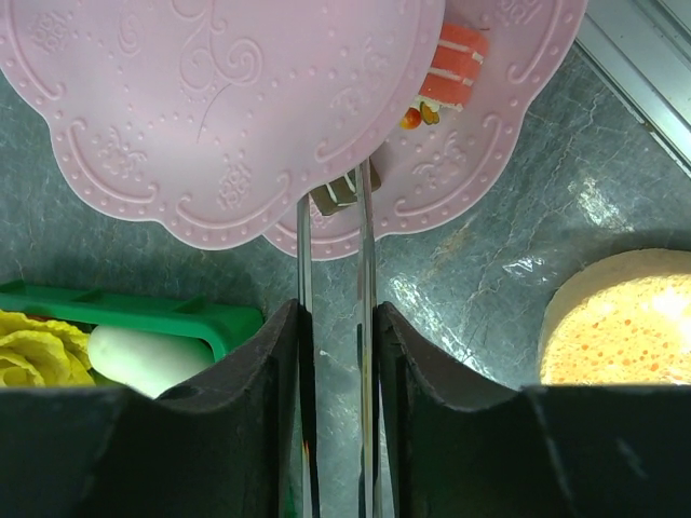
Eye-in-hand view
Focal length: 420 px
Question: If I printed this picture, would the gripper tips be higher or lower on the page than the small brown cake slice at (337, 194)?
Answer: Lower

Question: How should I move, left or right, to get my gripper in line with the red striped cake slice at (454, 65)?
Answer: Right

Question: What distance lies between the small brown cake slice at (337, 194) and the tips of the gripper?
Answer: 9.2 cm

